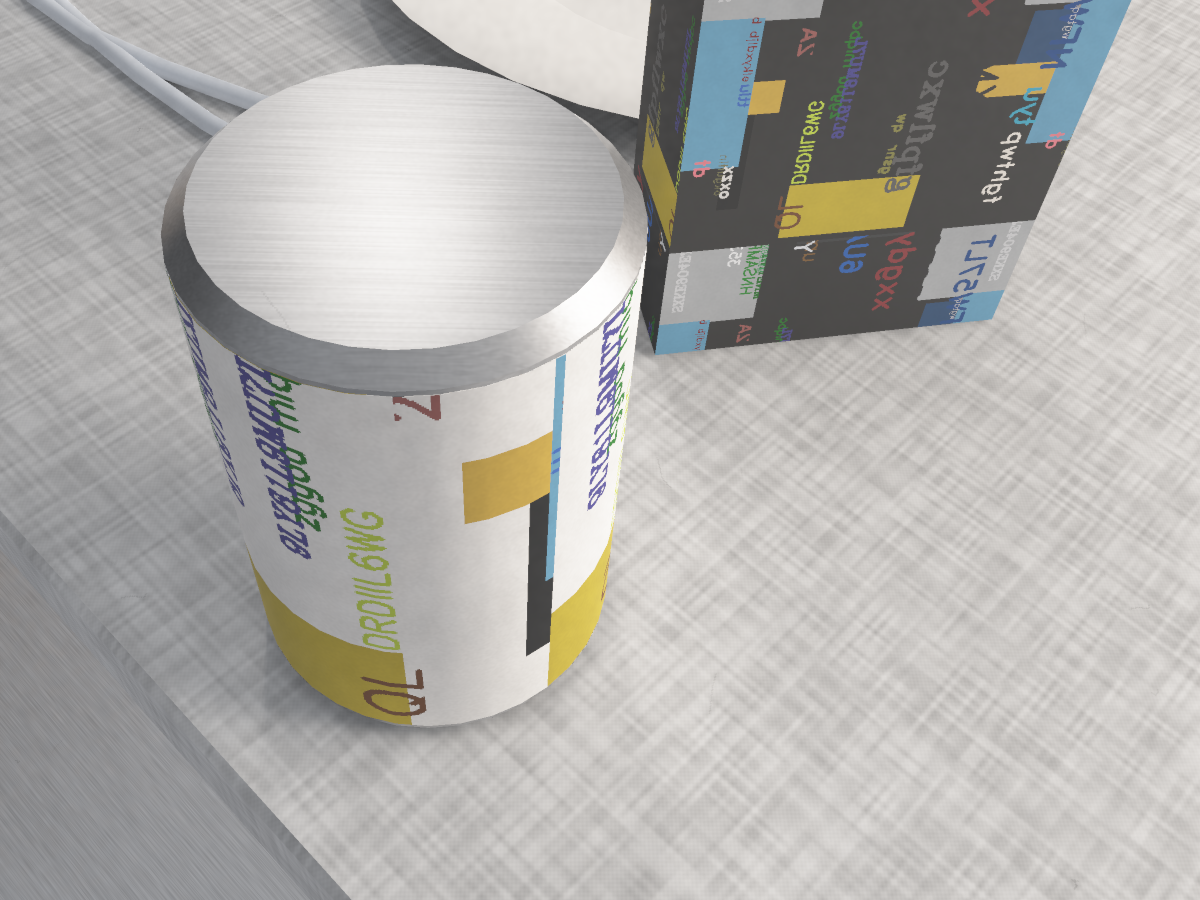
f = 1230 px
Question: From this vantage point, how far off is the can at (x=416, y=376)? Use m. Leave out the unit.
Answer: 0.167

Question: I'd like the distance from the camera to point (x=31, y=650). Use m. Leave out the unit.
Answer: 1.172

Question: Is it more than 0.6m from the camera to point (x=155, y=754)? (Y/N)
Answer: Y

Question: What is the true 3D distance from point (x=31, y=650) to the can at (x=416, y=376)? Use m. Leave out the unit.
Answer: 1.149

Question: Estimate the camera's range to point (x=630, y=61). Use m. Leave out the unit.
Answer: 0.383

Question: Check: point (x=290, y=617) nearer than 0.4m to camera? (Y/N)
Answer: Y

